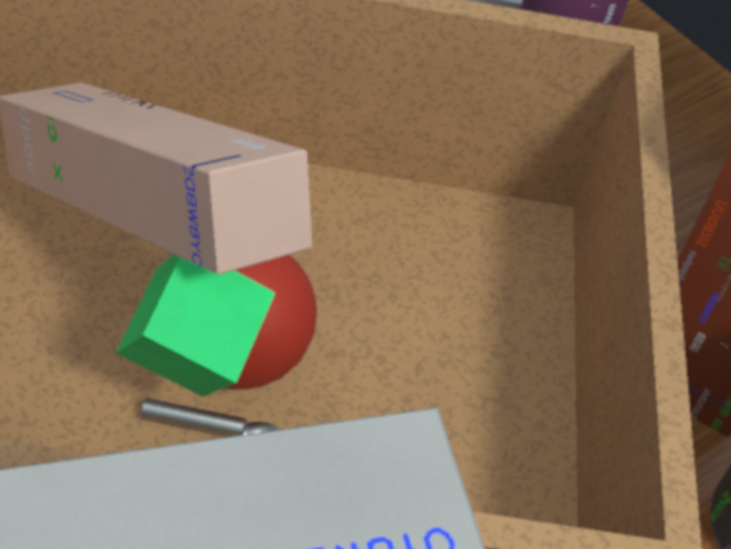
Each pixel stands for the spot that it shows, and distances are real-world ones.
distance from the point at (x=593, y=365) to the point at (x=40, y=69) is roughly 0.33 metres
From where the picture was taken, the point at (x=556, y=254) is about 0.67 metres away.
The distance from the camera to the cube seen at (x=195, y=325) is 0.48 metres.
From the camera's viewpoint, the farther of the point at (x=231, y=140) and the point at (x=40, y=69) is the point at (x=40, y=69).
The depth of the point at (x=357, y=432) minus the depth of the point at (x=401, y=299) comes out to -0.41 metres.
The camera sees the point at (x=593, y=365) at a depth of 0.58 metres.
